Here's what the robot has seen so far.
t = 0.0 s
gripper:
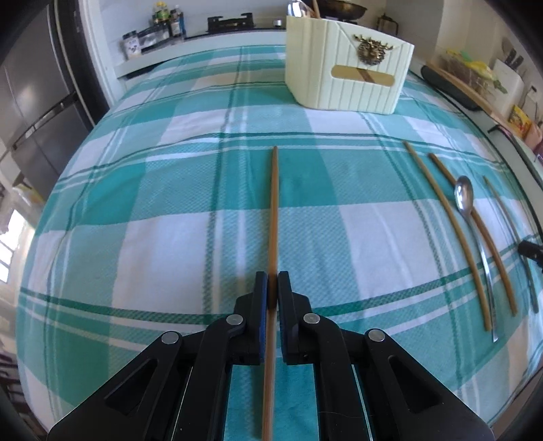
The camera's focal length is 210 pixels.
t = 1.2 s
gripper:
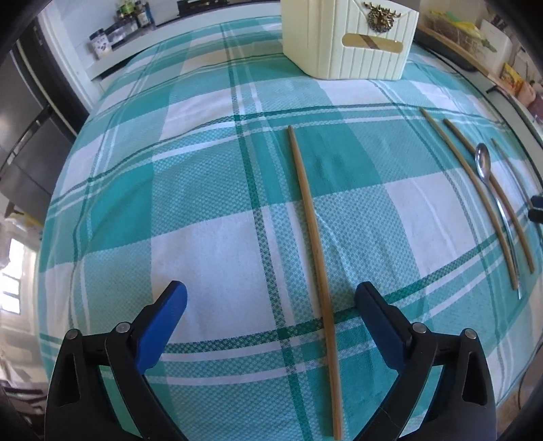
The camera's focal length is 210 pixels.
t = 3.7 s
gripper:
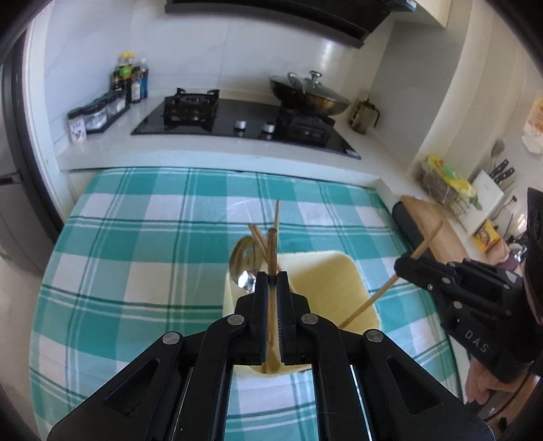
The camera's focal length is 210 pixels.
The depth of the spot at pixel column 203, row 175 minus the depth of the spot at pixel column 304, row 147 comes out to -4.9 in.
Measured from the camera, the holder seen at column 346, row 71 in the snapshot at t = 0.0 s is 7.6 in away.
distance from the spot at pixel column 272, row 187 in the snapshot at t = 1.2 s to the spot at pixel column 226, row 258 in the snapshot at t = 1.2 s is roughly 2.3 in
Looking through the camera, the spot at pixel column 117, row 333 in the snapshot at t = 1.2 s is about 2.4 in away.
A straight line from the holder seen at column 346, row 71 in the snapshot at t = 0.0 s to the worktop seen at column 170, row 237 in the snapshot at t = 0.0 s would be 10.3 in long.
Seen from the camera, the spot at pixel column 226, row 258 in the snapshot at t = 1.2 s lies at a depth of 4.9 in.
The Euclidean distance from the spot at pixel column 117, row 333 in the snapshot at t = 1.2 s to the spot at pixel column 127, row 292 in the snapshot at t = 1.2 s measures 2.8 in.
